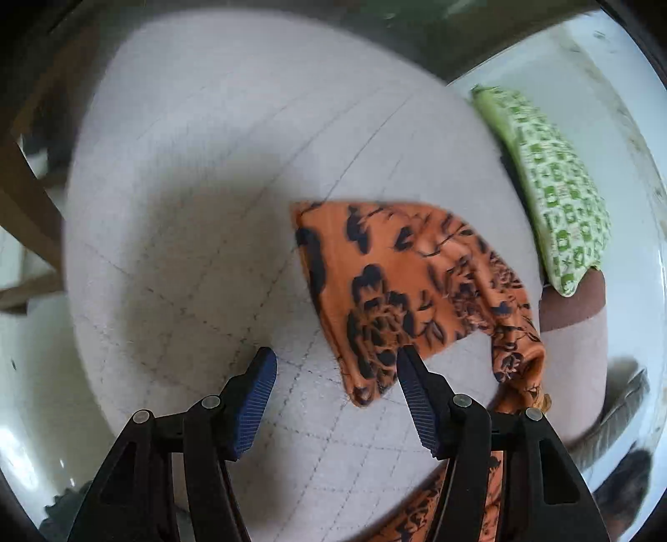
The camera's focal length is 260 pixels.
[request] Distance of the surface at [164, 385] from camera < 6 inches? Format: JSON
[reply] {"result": true}
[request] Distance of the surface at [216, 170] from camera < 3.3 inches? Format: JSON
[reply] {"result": false}
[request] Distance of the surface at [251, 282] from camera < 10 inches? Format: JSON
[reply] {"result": true}
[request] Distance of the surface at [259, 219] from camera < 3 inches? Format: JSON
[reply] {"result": false}
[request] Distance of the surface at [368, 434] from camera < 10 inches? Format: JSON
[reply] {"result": true}
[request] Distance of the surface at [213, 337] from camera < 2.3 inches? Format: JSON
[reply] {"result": false}
